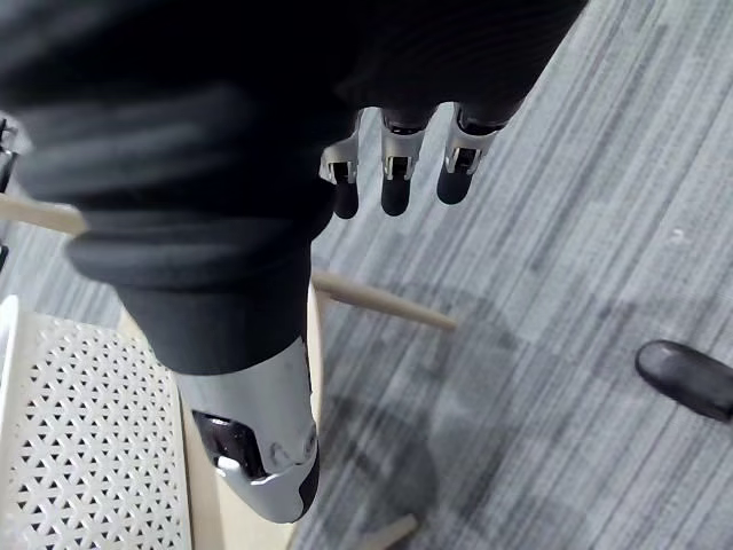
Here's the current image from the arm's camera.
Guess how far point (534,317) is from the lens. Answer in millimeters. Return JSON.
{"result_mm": 555}
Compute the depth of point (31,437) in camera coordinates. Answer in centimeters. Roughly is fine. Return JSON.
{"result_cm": 25}
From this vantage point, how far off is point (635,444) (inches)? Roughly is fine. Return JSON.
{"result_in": 18}
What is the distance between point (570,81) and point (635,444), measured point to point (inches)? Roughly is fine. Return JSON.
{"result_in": 23}
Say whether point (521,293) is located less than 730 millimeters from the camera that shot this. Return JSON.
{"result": true}
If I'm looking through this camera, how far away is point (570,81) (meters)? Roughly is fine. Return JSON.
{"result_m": 0.61}
